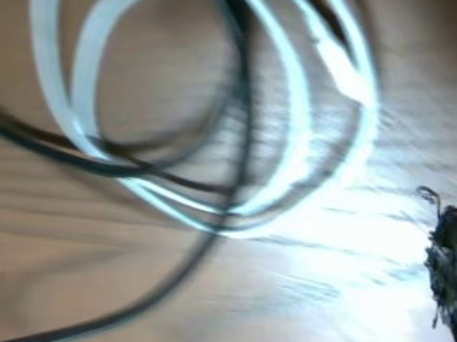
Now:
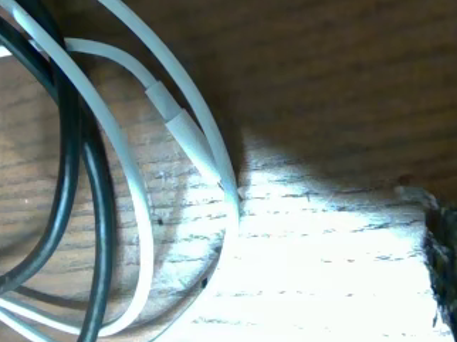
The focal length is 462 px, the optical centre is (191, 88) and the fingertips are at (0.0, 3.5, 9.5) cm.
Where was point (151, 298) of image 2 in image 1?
[277, 187]
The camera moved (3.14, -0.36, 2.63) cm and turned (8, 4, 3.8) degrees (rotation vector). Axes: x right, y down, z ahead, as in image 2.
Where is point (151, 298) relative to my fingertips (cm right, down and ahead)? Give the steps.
In image 1: (277, 187)
Lens distortion: small
Corrected for the turn = (277, 187) rotated by (-8, -4, -3.8) degrees = (255, 250)
Parallax in x = 255 - 151 = 104 px
Pixels from centre = 255 - 191 = 64 px
Depth = (focal length * move right - pixels from centre * move ahead) / parallax = (462 * 3.14 - 64 * 2.63) / 104 = (1450.68 - 168.32) / 104 = 1282.36 / 104 = 12.3 cm
Right of the camera = (x - centre x) * depth / focal length = (151 - 191) * 12.3 / 462 = -1.1 cm
Down from the camera = (y - centre y) * depth / focal length = (298 - 88) * 12.3 / 462 = 5.6 cm
From the fingertips = (right, down, depth) - fingertips = (-1.1, 5.6, 12.3) - (0.0, 3.5, 9.5) = (-1.1, 2.1, 2.8) cm
If I closed now, would that point be between the fingertips? no
